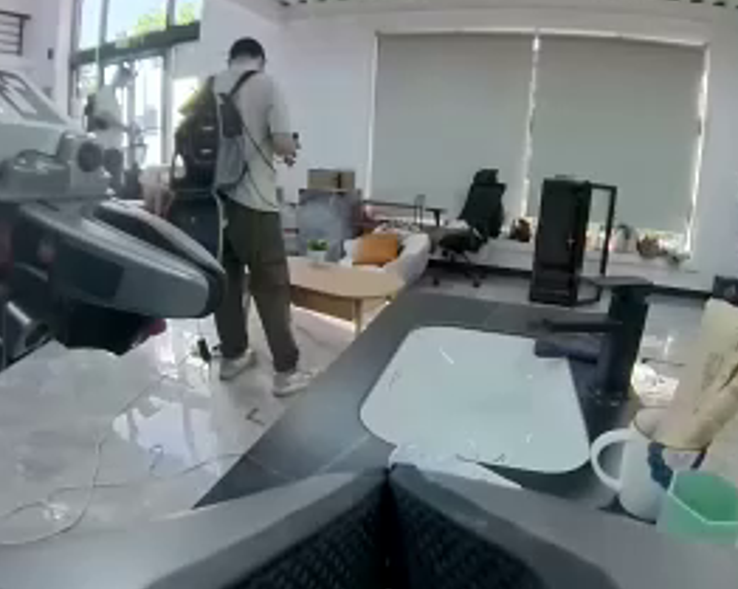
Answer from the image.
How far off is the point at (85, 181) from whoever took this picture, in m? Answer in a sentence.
The estimated depth of the point at (85, 181) from the camera is 0.221 meters.
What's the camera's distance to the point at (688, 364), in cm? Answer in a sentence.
In camera coordinates, the point at (688, 364) has a depth of 35.5 centimeters.
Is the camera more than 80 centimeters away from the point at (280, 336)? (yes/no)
Yes
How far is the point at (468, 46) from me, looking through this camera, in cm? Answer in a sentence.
The depth of the point at (468, 46) is 374.5 centimeters.
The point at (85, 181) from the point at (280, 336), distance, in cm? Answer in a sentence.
As the crow flies, the point at (85, 181) to the point at (280, 336) is 182.6 centimeters.
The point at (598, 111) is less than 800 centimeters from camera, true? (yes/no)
Yes
